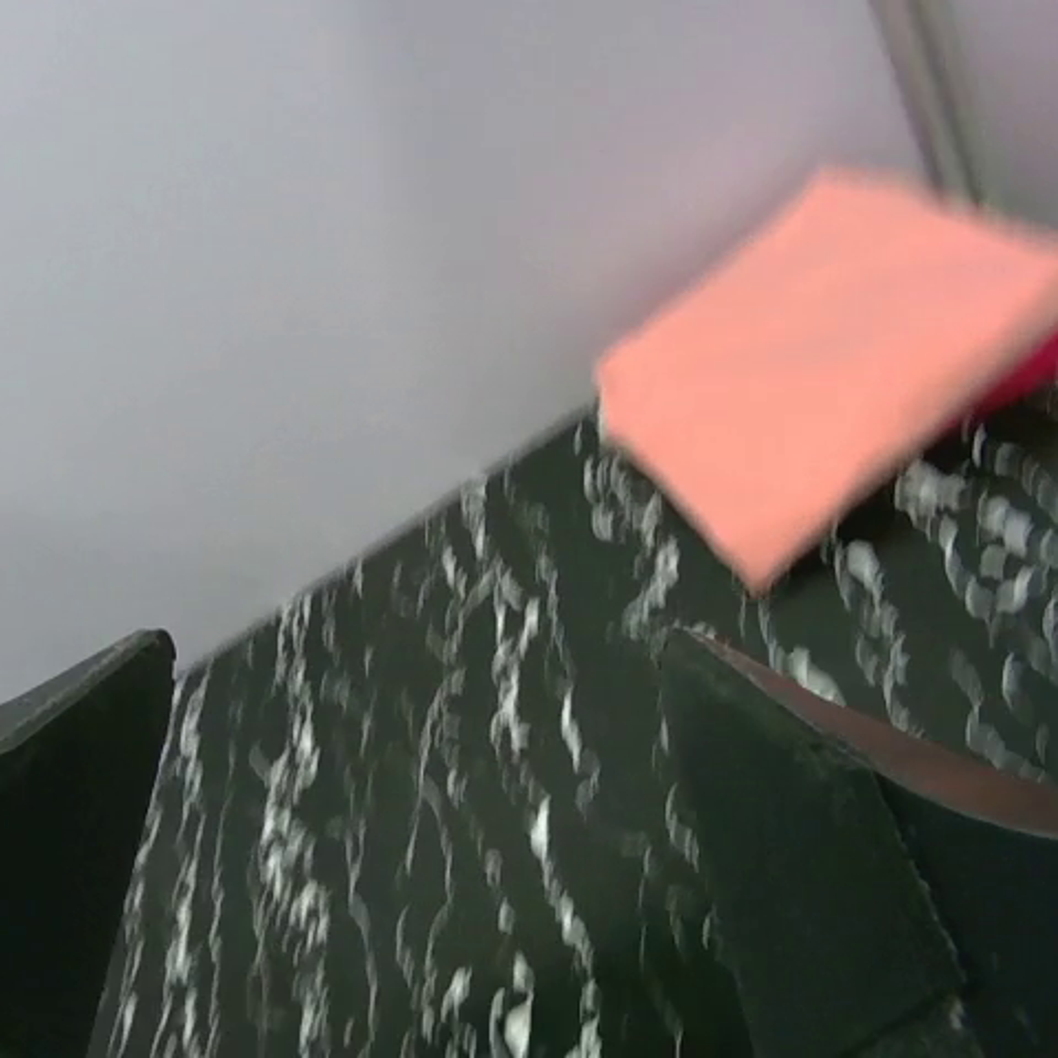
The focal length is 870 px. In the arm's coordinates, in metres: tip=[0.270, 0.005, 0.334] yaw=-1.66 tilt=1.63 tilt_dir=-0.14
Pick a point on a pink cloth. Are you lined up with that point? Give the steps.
Pink cloth: pixel (867, 318)
Spot straight below the gripper: (947, 1051)
Gap right in the picture: about 0.112 m (as if seen from straight overhead; perspective puts the point's pixel left of the landing spot)
Gap up in the picture: about 0.340 m
Picture right, in the arm's axes = (cos(yaw), sin(yaw)) = (cos(-1.66), sin(-1.66)) = (-0.089, -0.996)
Picture up, in the arm's axes = (-sin(yaw), cos(yaw)) = (0.996, -0.089)
Move = gap right * picture right + gap up * picture up = 0.112 * (-0.089, -0.996) + 0.340 * (0.996, -0.089) = (0.329, -0.142) m
Goal = tip + move = (0.270, 0.005) + (0.329, -0.142) = (0.599, -0.137) m
Distance to move = sqrt(0.329^2 + (-0.142)^2) = 0.358 m
Lined up (within 0.02 m)? 0.358 >= 0.02, so no
